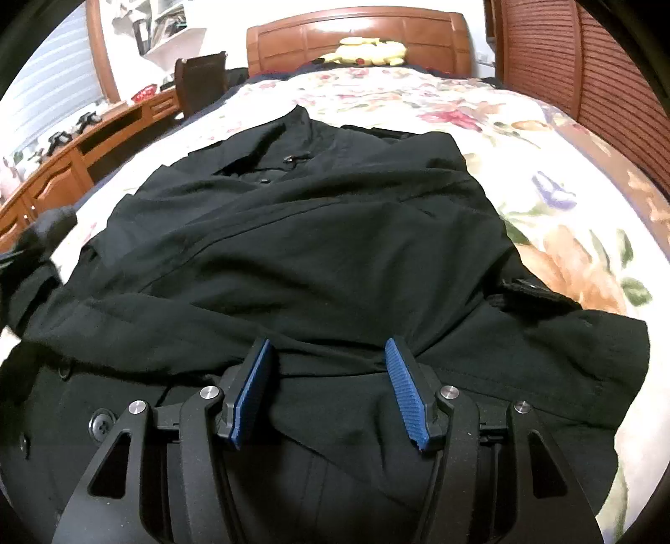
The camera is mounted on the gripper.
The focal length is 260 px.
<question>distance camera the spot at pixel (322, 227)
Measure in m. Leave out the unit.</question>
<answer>0.130</answer>
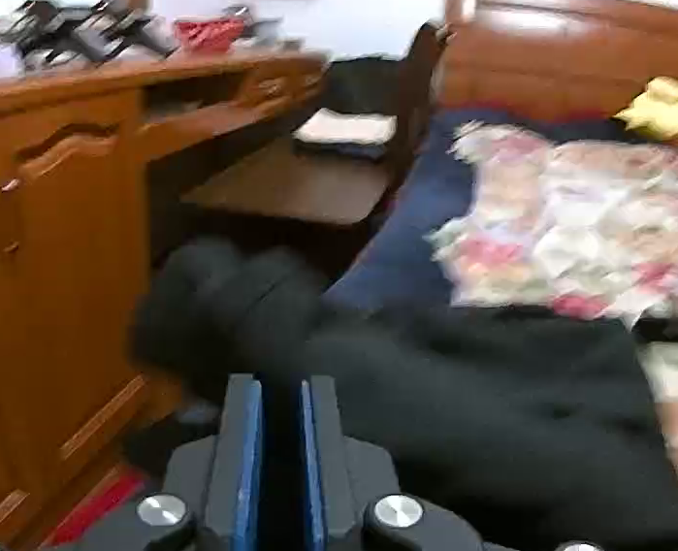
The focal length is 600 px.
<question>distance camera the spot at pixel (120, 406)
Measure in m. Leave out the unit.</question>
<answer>1.008</answer>
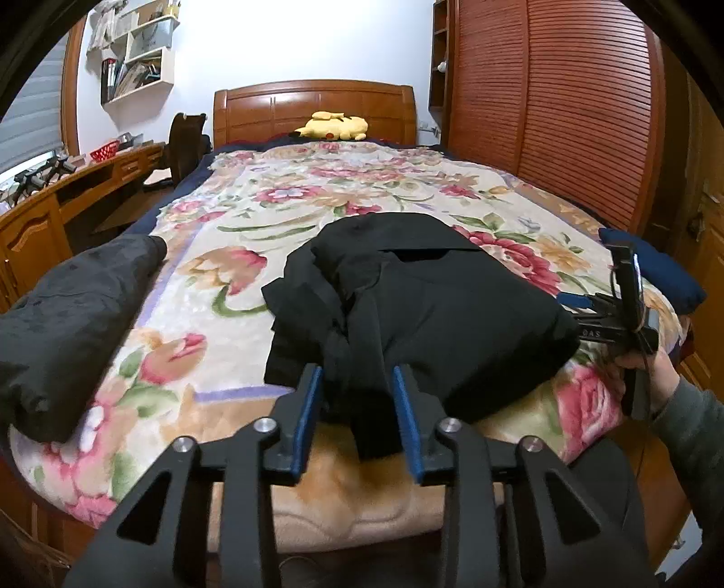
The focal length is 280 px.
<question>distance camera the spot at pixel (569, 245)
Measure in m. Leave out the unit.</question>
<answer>0.548</answer>
